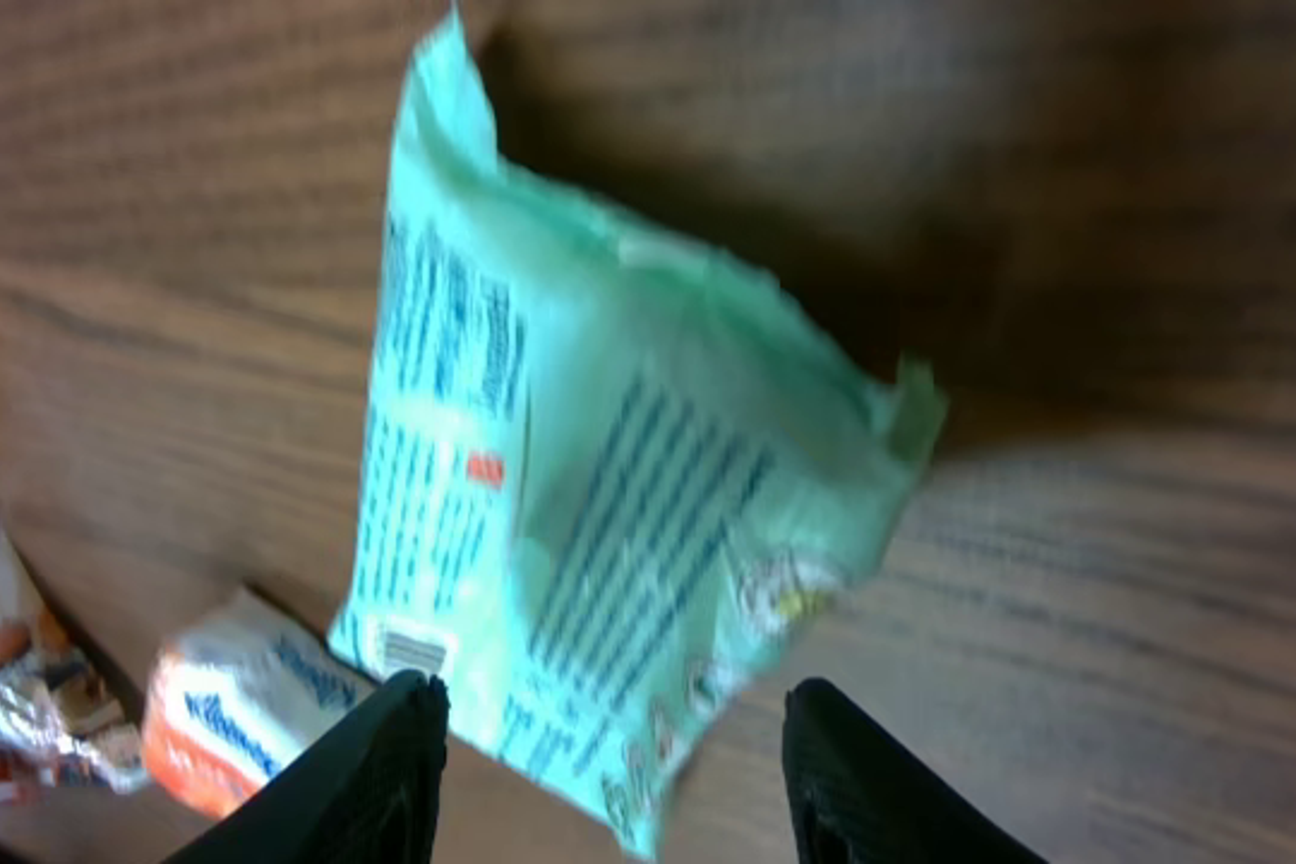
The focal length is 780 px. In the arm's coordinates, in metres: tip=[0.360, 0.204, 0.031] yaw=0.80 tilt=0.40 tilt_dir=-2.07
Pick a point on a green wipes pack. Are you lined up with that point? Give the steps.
Green wipes pack: at (644, 464)
Spot straight below the gripper: (709, 534)
Offset right in the picture ≈ -0.003 m
Offset up in the picture ≈ 0.026 m
Picture right, in the arm's axes = (cos(yaw), sin(yaw)) = (cos(0.80), sin(0.80)) = (0.697, 0.717)
Picture up, in the arm's axes = (-sin(yaw), cos(yaw)) = (-0.717, 0.697)
Move = offset right × picture right + offset up × picture up = -0.003 × (0.697, 0.717) + 0.026 × (-0.717, 0.697) = (-0.021, 0.016) m
Goal = tip + move = (0.360, 0.204) + (-0.021, 0.016) = (0.339, 0.220) m
Distance to move = √((-0.021)² + 0.016²) = 0.026 m
Lined up (within 0.02 m)? 0.026 ≥ 0.02, so no
